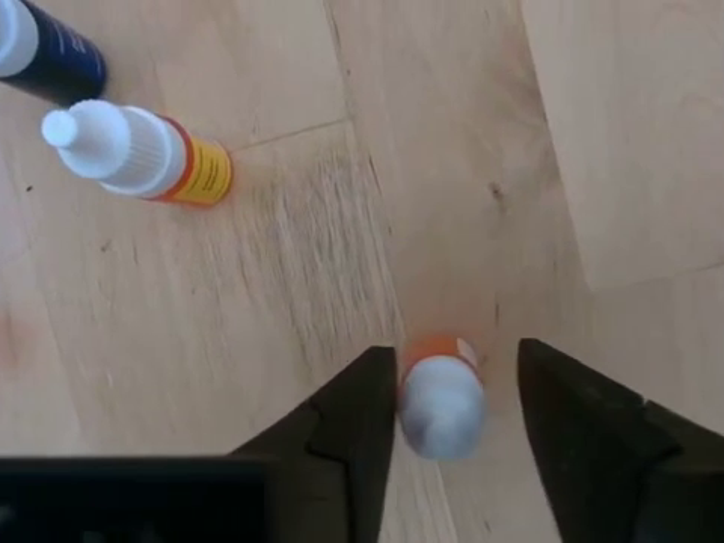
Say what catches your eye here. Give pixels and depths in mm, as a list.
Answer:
- upright orange-banded bottle (441, 398): 87 mm

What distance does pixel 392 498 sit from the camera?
0.12 m

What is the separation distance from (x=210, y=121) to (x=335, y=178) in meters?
0.04

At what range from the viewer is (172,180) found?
0.10 m

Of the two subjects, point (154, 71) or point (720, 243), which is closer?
point (720, 243)

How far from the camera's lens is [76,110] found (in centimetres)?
8.5

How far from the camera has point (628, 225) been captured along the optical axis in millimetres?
113

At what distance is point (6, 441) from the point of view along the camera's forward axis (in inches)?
5.55

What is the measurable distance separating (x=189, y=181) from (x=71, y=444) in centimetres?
8.3

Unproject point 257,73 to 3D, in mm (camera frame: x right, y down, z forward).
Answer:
(-26, -50, 126)

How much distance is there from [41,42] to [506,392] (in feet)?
0.43

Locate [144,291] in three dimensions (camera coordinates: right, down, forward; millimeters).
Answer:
(-56, 5, 133)

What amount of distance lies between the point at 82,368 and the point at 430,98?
0.378 feet

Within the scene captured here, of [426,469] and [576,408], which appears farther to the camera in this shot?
[426,469]

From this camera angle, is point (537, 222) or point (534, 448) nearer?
point (534, 448)

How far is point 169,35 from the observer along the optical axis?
0.13 metres

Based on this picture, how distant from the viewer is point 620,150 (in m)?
0.11

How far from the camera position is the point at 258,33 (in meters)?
0.12
